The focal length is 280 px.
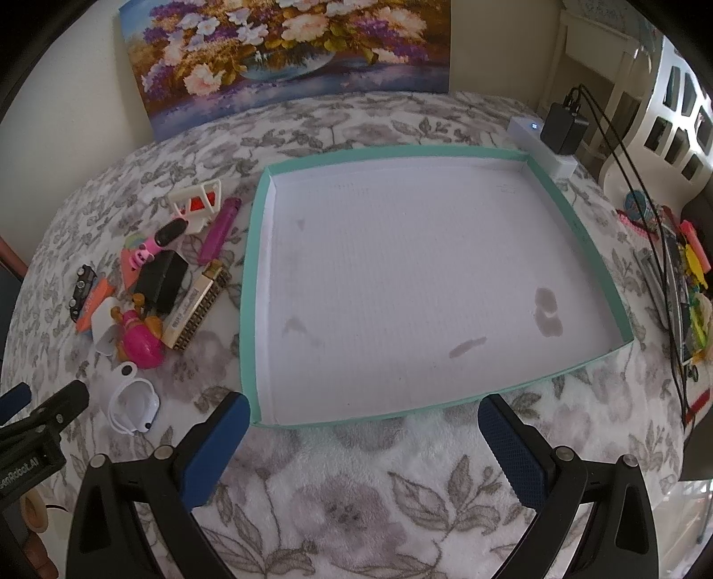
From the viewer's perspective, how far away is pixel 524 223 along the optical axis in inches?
8.72

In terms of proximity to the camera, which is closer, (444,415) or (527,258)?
(444,415)

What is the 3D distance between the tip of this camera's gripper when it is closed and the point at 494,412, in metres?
0.063

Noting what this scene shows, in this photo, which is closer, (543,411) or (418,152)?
(543,411)

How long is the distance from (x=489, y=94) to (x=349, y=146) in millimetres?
389

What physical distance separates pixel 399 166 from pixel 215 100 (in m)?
0.407

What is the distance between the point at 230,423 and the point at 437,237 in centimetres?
19.9

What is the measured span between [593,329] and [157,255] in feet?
1.292

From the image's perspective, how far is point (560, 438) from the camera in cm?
14.5

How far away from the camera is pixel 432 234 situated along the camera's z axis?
0.217 m

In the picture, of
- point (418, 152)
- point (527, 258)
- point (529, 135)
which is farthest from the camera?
point (529, 135)

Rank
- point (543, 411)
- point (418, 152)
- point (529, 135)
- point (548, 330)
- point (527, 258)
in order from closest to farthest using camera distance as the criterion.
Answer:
1. point (543, 411)
2. point (548, 330)
3. point (527, 258)
4. point (418, 152)
5. point (529, 135)

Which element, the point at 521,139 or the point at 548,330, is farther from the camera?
the point at 521,139

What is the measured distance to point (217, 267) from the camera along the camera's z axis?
197 mm

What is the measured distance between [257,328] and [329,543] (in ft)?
0.508

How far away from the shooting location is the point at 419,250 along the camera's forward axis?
0.210 m

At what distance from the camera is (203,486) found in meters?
0.062

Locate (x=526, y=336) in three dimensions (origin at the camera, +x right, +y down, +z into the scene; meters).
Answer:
(0.123, 0.017, 0.177)

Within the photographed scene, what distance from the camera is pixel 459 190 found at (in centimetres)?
23.9

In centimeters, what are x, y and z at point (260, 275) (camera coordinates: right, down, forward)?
(-7.8, -2.9, 20.0)

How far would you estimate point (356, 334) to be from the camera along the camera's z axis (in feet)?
0.607

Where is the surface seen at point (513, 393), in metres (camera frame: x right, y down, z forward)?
(0.105, 0.055, 0.163)

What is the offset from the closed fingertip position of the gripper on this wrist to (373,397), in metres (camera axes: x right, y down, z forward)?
(0.007, 0.017, 0.038)

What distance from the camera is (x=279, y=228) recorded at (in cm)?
22.8

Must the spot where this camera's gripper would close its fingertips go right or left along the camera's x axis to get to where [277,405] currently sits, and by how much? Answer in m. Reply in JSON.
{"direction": "left", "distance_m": 0.056}

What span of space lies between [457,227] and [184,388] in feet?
0.858

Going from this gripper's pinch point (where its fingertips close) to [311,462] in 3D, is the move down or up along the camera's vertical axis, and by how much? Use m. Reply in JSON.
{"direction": "down", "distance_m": 0.057}
